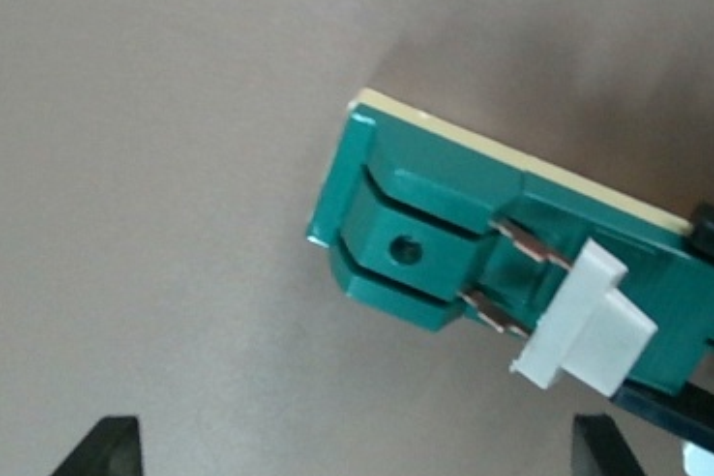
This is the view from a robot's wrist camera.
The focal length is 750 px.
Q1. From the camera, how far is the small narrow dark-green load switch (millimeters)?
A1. 189

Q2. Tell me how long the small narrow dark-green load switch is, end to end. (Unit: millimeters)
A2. 118

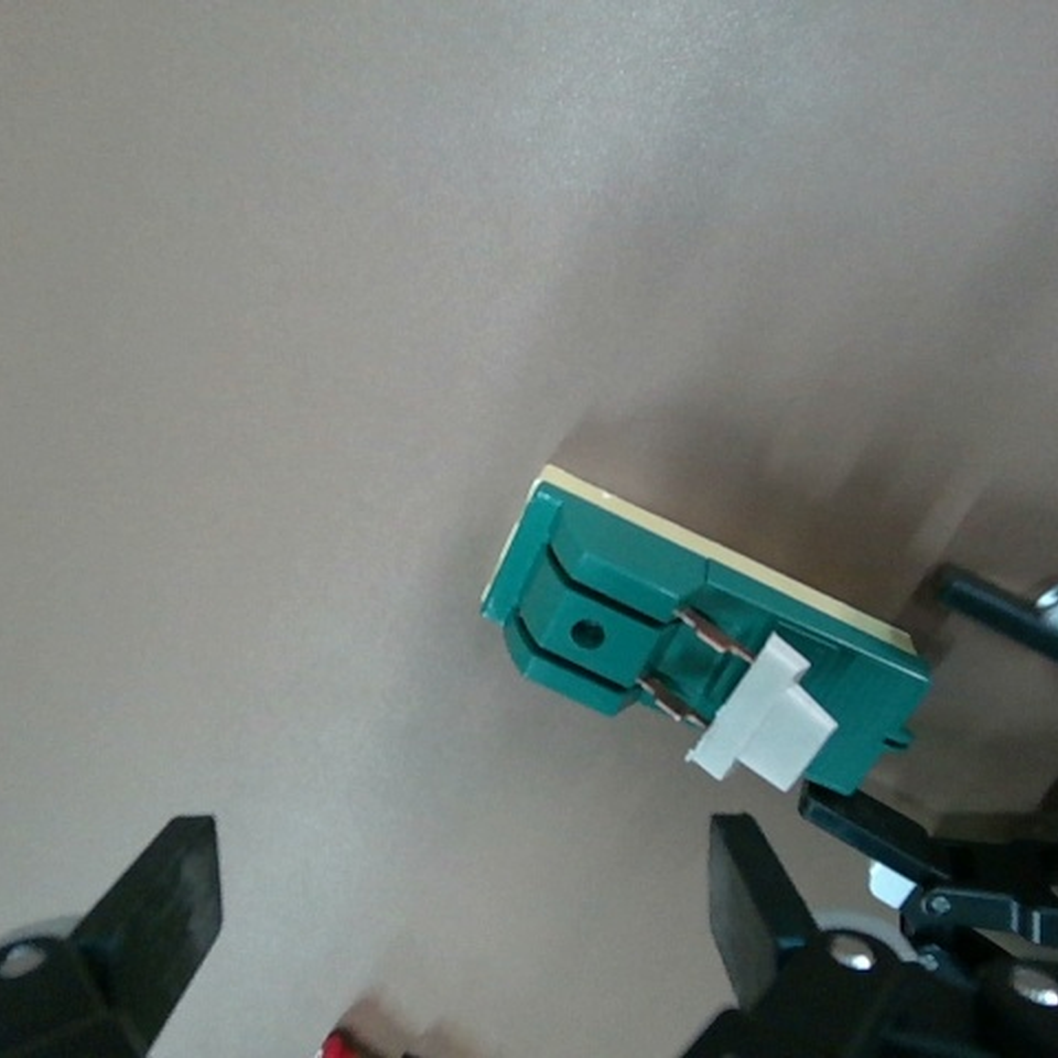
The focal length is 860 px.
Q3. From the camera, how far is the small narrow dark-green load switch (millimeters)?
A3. 216

